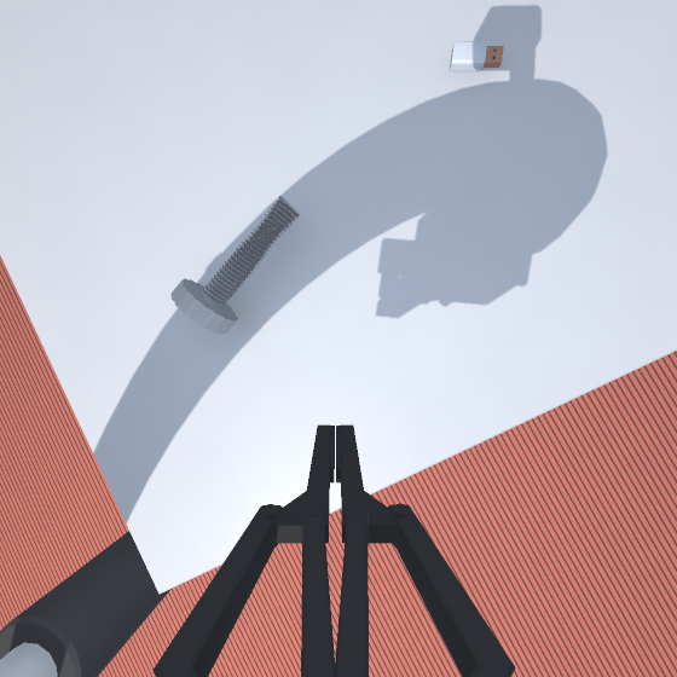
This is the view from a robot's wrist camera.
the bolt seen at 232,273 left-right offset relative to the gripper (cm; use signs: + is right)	-7
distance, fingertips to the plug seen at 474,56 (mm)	275
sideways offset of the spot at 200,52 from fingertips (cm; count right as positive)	-11
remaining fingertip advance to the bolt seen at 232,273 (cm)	10
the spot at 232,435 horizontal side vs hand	left
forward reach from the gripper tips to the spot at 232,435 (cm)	8
